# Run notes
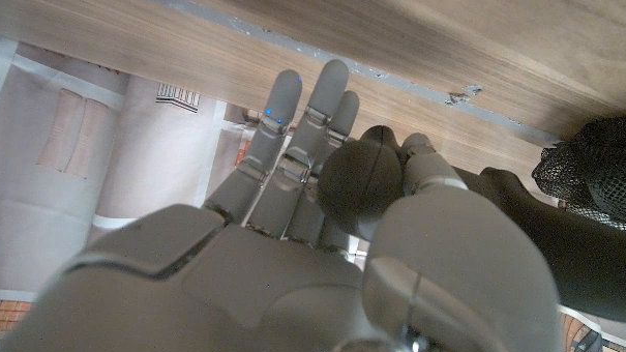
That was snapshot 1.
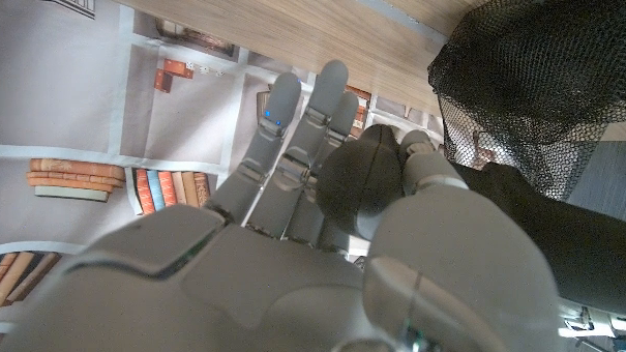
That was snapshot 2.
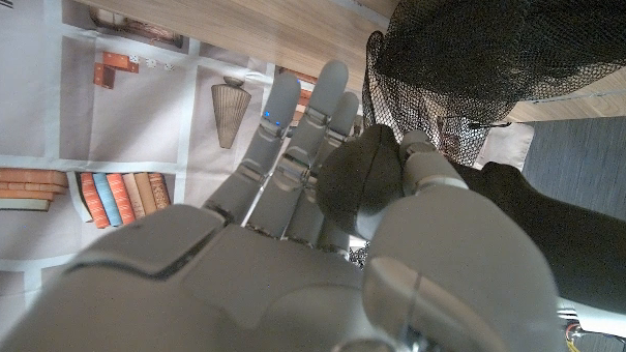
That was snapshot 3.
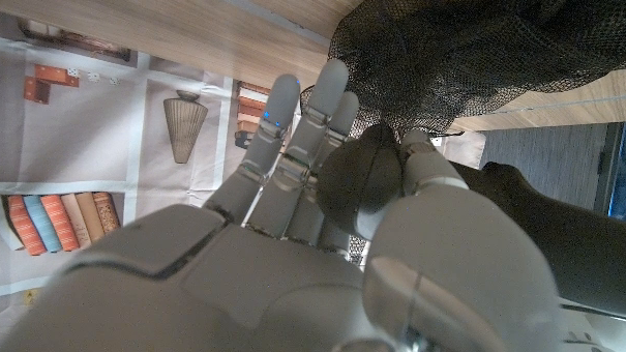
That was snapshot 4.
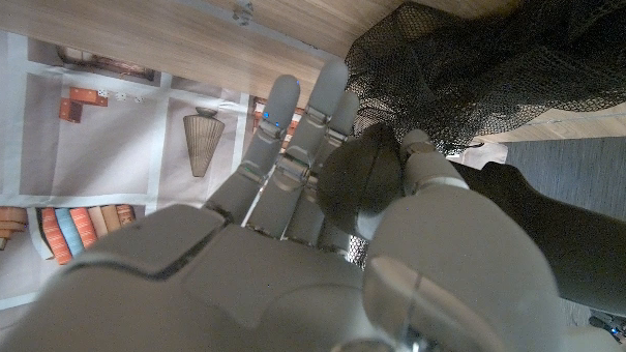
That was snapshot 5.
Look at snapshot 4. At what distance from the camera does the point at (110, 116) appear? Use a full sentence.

The depth of the point at (110, 116) is 17 inches.

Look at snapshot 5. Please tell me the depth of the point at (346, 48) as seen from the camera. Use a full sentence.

In camera coordinates, the point at (346, 48) has a depth of 11 inches.

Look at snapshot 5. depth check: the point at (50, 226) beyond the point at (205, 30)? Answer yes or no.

yes

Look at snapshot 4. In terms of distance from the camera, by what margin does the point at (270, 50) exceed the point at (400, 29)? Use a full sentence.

The difference in camera distance, the point at (270, 50) minus the point at (400, 29), is 5 inches.

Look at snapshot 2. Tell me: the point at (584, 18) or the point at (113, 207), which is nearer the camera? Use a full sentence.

Checking the point at (584, 18) against the point at (113, 207), the one with less depth is the point at (584, 18).

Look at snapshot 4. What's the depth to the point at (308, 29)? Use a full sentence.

The point at (308, 29) has a depth from the camera of 12 inches.

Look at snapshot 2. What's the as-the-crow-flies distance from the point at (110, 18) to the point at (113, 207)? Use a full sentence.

A string stretched from the point at (110, 18) to the point at (113, 207) would measure 12 inches.

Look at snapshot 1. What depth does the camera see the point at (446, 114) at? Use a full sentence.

Looking through the camera, the point at (446, 114) is about 11 inches away.

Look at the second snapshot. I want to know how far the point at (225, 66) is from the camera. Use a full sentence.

The point at (225, 66) appears at a camera distance of 19 inches.

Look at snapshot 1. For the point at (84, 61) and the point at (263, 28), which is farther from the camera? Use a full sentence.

Of the two, the point at (84, 61) and the point at (263, 28), the farther is the point at (84, 61).

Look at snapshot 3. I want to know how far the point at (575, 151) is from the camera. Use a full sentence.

Relative to the camera, the point at (575, 151) sits at a depth of 52 inches.

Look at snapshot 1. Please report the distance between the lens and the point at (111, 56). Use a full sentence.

The camera's distance to the point at (111, 56) comes out to 14 inches.

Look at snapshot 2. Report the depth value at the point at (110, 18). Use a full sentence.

In camera coordinates, the point at (110, 18) has a depth of 16 inches.

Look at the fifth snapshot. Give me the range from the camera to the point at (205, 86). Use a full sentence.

The point at (205, 86) sits 20 inches from the camera.

